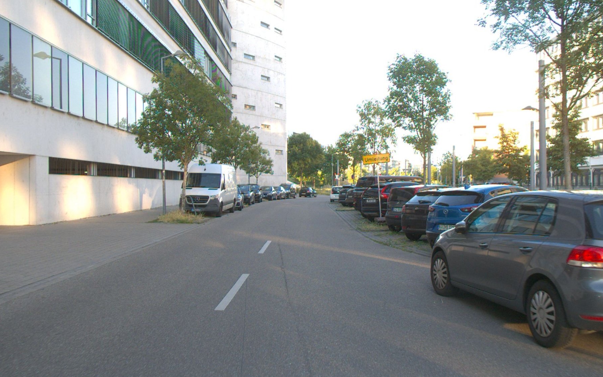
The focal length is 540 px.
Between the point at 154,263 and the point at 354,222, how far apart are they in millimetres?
14042

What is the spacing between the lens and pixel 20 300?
732 centimetres

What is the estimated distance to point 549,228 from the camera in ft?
18.5

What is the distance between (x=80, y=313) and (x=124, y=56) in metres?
23.1

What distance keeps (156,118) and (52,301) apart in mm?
15900

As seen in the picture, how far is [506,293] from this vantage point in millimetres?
6116

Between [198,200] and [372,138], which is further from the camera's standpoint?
[372,138]

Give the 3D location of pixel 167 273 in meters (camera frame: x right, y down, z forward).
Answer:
(-2.36, 1.43, 9.53)

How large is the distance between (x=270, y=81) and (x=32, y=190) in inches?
2279

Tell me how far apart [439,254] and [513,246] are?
6.68 feet

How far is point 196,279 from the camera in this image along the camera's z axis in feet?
29.1

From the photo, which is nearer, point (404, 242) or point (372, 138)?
point (404, 242)

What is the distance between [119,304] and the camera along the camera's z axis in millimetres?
6982

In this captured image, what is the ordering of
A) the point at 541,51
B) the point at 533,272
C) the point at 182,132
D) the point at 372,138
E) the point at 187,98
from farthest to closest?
the point at 372,138
the point at 182,132
the point at 187,98
the point at 541,51
the point at 533,272

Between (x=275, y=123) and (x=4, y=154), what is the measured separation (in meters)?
58.8

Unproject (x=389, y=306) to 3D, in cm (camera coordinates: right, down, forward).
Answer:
(113, 145, 701)

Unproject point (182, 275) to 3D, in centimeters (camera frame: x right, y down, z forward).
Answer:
(-205, 143, 934)

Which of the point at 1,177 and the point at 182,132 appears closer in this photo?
the point at 1,177

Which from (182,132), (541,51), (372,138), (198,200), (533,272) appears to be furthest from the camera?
(372,138)

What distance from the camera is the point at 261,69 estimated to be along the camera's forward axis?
72.7 m

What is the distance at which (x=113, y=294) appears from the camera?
772 centimetres

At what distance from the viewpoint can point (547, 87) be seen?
38.2 feet

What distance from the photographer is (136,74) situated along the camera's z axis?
2925cm
